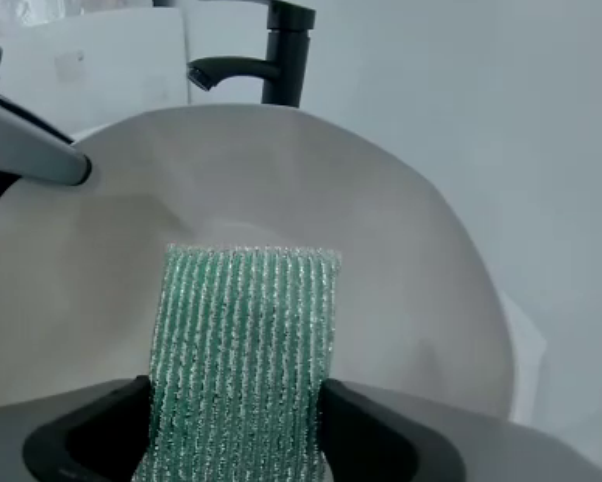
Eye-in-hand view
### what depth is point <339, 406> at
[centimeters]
6.6 cm

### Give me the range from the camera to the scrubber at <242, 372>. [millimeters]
74 mm

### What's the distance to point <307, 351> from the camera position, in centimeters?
8.1 cm

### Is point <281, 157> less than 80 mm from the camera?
nope

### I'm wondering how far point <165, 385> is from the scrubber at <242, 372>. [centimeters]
3.1 cm

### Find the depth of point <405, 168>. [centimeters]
15.3 cm

